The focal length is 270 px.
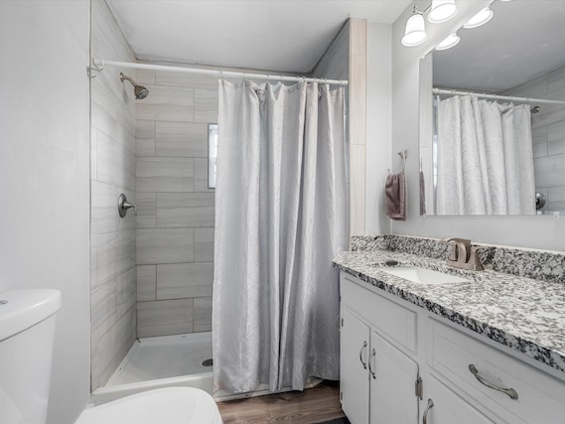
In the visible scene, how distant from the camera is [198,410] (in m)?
0.88

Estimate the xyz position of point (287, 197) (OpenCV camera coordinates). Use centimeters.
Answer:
(3, -9, 173)

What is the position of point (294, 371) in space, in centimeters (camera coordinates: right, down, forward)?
(7, 97, 165)

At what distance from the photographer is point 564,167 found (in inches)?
36.3

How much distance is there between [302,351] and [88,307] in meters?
1.22

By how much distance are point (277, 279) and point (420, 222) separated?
93cm

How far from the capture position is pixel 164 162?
235 cm

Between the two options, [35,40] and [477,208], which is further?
[477,208]

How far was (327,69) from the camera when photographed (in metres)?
2.24

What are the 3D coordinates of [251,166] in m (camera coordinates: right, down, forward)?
(-0.18, -0.27, 1.64)

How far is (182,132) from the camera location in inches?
93.6

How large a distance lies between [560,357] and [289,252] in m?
1.30

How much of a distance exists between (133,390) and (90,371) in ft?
0.85

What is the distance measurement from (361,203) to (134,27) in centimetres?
201

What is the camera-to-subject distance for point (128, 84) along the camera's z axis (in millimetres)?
2141

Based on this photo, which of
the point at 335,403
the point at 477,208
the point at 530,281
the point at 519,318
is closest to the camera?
the point at 519,318

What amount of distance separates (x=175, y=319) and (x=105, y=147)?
149 cm

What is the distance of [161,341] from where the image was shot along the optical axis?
7.51 feet

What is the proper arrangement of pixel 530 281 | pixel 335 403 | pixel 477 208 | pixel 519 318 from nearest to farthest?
pixel 519 318 → pixel 530 281 → pixel 477 208 → pixel 335 403

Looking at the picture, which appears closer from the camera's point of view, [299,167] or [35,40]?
[35,40]

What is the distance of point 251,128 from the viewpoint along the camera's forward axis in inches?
65.1

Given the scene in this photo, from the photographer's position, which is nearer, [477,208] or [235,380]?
[477,208]

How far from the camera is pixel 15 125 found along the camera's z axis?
90 cm
